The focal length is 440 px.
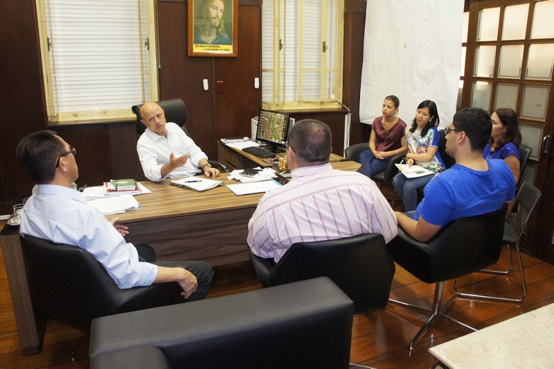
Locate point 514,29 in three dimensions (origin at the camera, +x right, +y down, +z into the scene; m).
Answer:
(1.93, -1.25, 3.60)

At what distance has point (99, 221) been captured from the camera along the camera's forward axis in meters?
1.83

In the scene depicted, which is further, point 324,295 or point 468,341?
point 324,295

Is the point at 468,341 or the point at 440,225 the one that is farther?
the point at 440,225

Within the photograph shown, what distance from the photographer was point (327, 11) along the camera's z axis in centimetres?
545

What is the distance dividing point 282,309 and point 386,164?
11.7 ft

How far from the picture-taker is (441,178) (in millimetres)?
2193

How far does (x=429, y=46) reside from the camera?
443 centimetres

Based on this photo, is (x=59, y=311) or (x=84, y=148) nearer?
(x=59, y=311)

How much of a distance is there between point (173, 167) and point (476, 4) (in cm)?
300

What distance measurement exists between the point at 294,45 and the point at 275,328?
4.75 metres

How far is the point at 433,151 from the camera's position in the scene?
4.03 meters

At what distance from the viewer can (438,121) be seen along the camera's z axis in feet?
13.3

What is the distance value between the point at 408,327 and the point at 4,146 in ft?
12.8

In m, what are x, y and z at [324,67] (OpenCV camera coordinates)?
(0.60, -1.47, 5.58)

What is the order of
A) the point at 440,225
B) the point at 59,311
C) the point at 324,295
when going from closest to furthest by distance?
1. the point at 324,295
2. the point at 59,311
3. the point at 440,225

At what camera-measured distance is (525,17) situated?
11.4 feet

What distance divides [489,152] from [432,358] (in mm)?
1767

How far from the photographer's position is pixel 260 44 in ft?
16.5

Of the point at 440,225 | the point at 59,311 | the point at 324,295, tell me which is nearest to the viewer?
the point at 324,295

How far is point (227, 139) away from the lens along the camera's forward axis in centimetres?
487

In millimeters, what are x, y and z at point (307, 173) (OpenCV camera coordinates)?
(130, -49, 1910)

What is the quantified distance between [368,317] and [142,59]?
361cm
